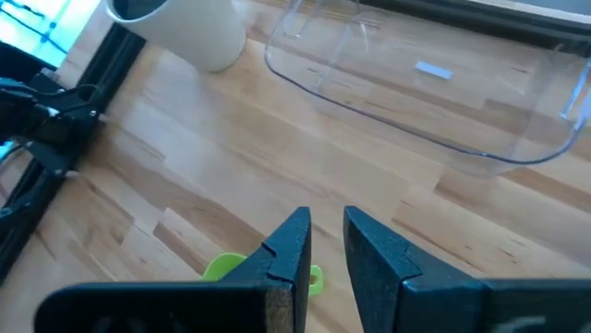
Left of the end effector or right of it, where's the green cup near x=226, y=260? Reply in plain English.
Relative to the gripper, the green cup near x=226, y=260 is on the left.
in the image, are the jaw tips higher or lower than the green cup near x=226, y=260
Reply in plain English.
In the image, the jaw tips appear higher than the green cup near x=226, y=260.
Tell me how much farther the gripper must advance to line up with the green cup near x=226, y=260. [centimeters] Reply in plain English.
The forward distance from the fingertips along the tool axis to the green cup near x=226, y=260 is 18.3 centimeters.
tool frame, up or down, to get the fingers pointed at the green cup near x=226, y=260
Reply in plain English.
In gripper coordinates, the vertical direction toward the green cup near x=226, y=260 is down.
